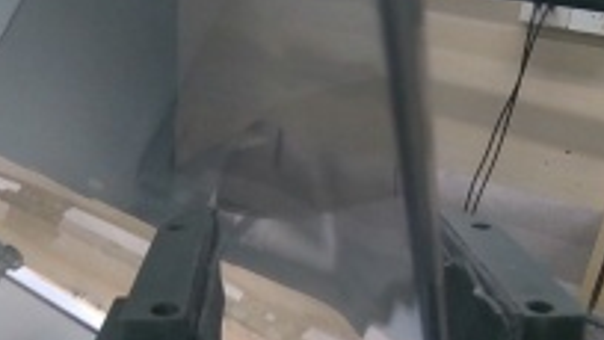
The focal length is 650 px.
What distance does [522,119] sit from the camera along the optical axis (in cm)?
128.6

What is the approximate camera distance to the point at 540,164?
51.46 inches

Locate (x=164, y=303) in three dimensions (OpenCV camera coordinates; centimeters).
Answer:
(-1.6, 1.6, 7.5)

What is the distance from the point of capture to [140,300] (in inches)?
2.99

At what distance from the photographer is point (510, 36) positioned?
4.048 ft

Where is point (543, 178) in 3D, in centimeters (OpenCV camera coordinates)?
(48.1, 2.0, 131.7)

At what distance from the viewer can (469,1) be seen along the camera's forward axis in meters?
1.253

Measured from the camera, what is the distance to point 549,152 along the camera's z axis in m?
1.287

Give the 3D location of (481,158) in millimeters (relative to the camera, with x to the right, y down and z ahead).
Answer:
(369, -22, 1362)

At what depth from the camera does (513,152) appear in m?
1.321

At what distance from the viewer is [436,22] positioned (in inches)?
51.23

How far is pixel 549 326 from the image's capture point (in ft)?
0.233
